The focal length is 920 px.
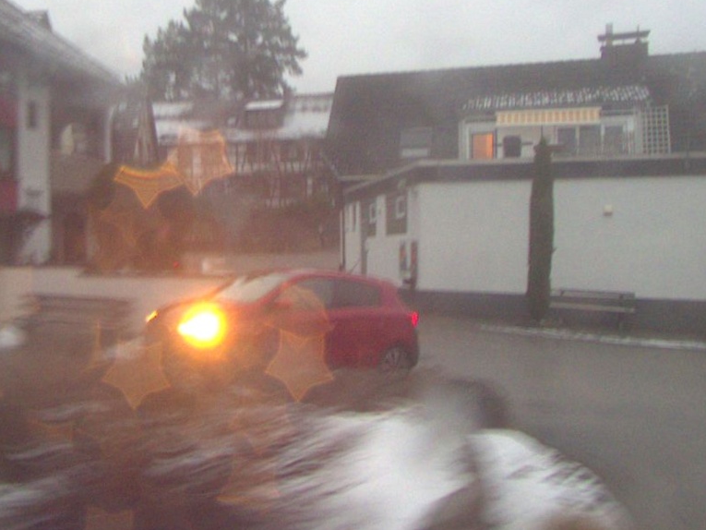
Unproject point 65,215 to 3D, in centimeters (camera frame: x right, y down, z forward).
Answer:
(-960, -159, 2949)

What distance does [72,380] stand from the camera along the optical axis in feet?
12.6

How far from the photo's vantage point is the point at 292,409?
881 cm

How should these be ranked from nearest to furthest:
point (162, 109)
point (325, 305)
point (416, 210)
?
point (325, 305) → point (416, 210) → point (162, 109)

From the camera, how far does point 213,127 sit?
70197 mm

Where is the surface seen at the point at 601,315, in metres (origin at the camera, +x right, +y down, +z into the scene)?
(6.21, 1.25, 25.29)

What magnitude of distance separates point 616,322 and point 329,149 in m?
16.7

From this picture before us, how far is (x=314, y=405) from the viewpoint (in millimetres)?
9255

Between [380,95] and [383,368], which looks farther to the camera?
[380,95]

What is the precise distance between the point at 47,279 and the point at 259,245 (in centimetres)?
3855

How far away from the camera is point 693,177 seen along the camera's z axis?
24.9 meters

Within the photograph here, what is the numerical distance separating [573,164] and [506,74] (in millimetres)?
15676

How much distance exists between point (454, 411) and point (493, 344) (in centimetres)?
918

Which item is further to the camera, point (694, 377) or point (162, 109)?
point (162, 109)

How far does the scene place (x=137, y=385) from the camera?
436cm

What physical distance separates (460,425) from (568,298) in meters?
16.7

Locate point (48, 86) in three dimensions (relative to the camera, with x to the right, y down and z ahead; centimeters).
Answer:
(-863, -491, 2505)

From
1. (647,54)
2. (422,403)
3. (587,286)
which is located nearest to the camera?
(422,403)

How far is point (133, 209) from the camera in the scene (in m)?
18.0

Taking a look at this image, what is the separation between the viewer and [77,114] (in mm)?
29151

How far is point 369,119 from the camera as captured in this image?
39.0m

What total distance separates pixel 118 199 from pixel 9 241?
6913 millimetres

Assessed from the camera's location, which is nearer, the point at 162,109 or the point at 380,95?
the point at 380,95
